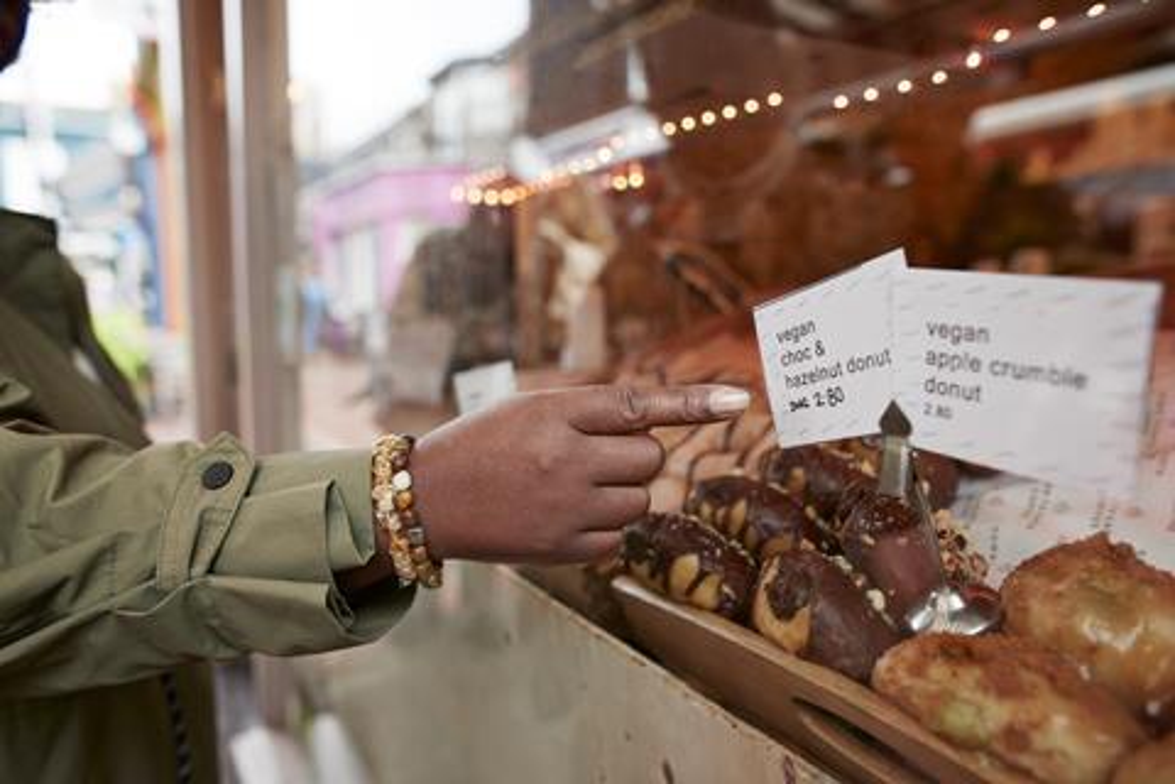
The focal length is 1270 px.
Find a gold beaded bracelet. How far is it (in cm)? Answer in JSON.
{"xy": [402, 513], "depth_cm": 58.0}
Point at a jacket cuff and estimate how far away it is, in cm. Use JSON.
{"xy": [277, 547], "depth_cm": 57.0}
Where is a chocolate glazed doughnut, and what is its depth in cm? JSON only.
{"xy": [755, 515], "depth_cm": 74.1}
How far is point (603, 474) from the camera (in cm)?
56.8
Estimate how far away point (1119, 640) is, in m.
0.55
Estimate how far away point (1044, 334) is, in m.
0.49
